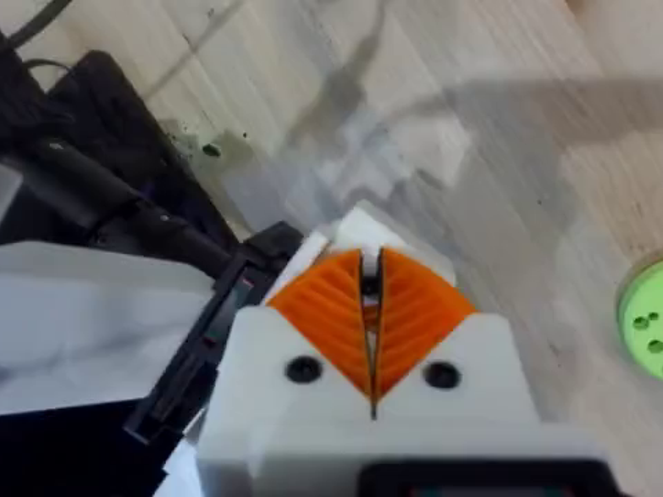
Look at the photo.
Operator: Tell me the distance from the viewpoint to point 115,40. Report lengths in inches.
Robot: Its depth is about 15.6 inches.
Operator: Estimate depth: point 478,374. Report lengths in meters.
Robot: Maybe 0.138 meters.
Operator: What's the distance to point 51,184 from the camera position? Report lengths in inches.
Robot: It's 8.6 inches away.
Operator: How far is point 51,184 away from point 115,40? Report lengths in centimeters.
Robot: The distance is about 22.6 centimeters.
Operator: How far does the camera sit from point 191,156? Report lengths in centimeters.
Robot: Estimated at 40.3 centimeters.
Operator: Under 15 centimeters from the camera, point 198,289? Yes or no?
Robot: No
